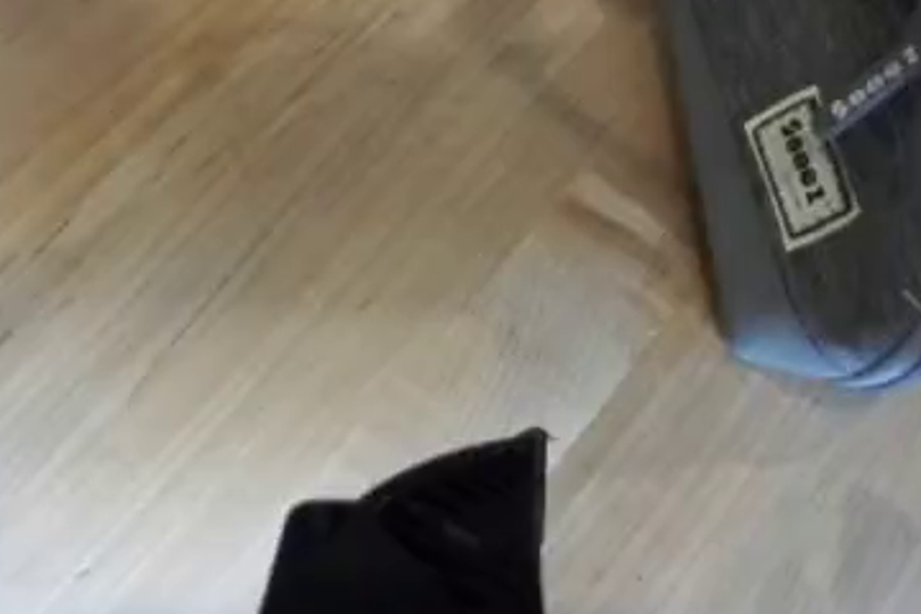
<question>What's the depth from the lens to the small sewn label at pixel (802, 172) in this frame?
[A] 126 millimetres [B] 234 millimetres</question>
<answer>B</answer>
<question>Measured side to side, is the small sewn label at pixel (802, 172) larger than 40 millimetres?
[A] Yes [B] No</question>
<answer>B</answer>
